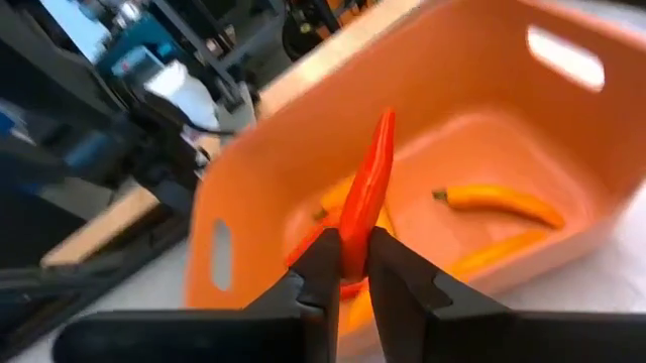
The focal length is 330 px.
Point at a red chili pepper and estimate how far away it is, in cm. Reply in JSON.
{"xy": [366, 196], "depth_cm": 10.3}
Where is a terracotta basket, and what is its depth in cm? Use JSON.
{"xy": [521, 125], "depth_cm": 19.5}
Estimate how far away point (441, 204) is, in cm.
19.9
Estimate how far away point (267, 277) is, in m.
0.22
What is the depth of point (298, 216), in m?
0.26
